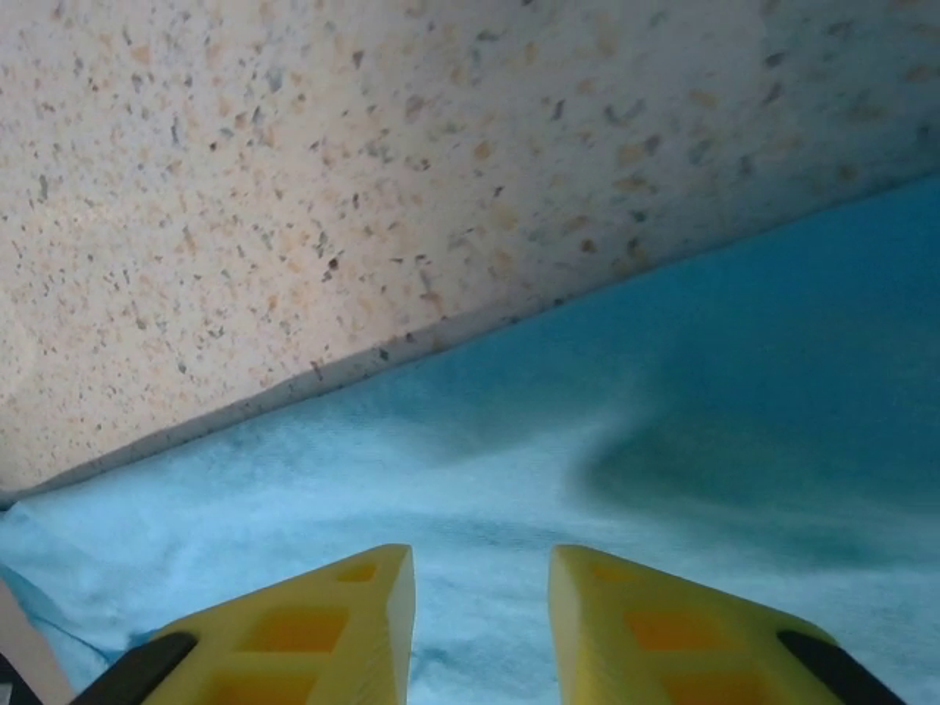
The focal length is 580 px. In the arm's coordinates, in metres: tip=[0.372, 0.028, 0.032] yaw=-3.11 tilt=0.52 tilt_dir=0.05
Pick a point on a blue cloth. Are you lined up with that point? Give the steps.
Blue cloth: at (720, 422)
Where the gripper would land: (530, 502)
Gap right in the image ≈ 0.029 m
Gap up in the image ≈ 0.027 m
Image right, in the arm's axes = (cos(yaw), sin(yaw)) = (cos(-3.11), sin(-3.11)) = (-1.000, -0.032)
Image up, in the arm's axes = (-sin(yaw), cos(yaw)) = (0.032, -1.000)
Move = gap right × image right + gap up × image up = 0.029 × (-1.000, -0.032) + 0.027 × (0.032, -1.000) = (-0.028, -0.028) m
New position = tip + move = (0.372, 0.028) + (-0.028, -0.028) = (0.344, 0.000) m
Distance to move = √((-0.028)² + (-0.028)²) = 0.040 m
Lined up (within 0.02 m)? 0.040 ≥ 0.02, so no
